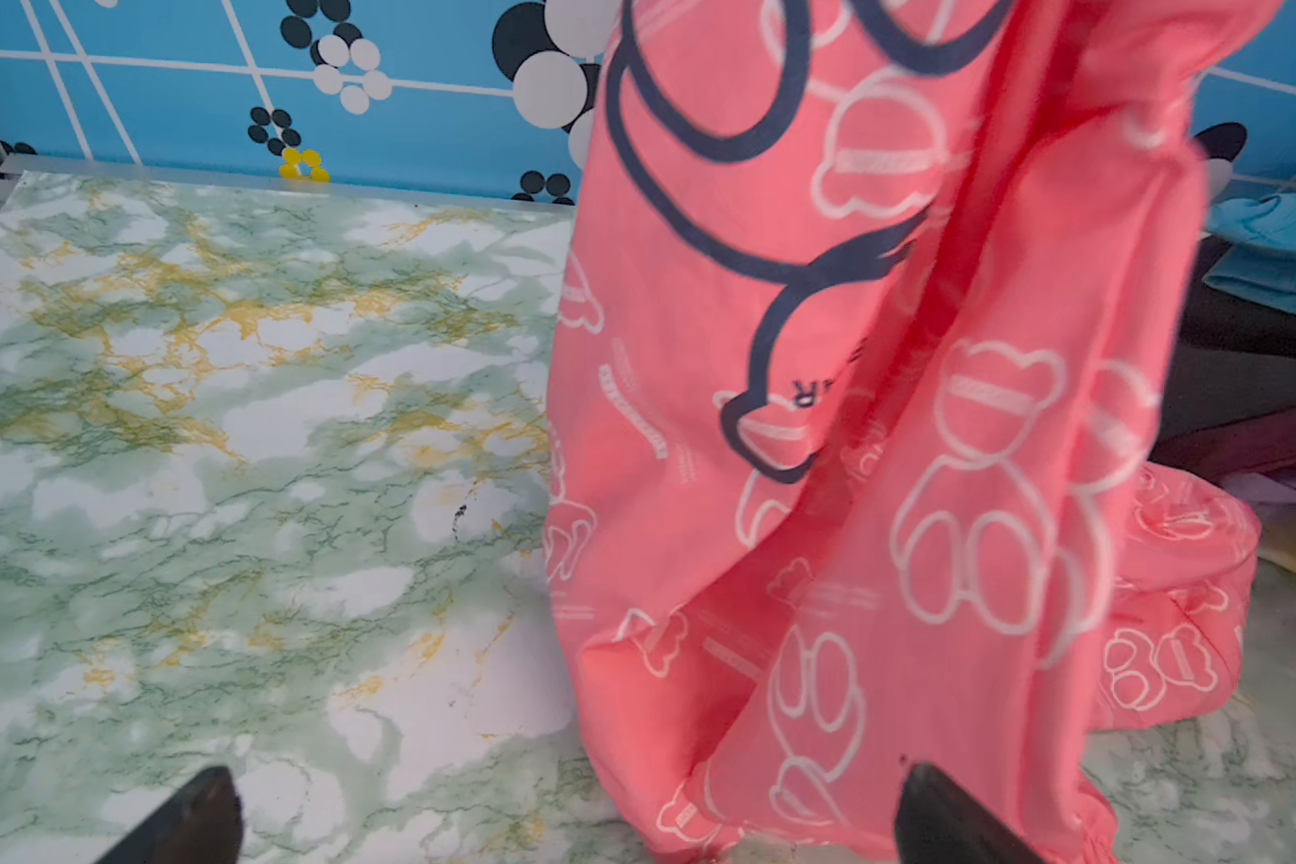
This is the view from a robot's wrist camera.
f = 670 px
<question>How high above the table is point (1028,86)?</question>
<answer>Point (1028,86) is 11.0 inches above the table.</answer>
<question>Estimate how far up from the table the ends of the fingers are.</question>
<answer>The fingertips are 9.3 inches off the table.</answer>
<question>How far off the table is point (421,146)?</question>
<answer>Point (421,146) is 0.7 inches above the table.</answer>
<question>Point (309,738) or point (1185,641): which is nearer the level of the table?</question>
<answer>The one that's lower is point (309,738).</answer>
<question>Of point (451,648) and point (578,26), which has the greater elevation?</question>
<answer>The one that's higher is point (578,26).</answer>
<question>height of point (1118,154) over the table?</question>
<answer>Measured up from the table, point (1118,154) is at 11.0 inches.</answer>
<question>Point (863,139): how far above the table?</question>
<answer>Relative to the table, the height of point (863,139) is 10.7 inches.</answer>
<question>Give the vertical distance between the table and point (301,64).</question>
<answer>Measured up from the table, point (301,64) is at 2.7 inches.</answer>
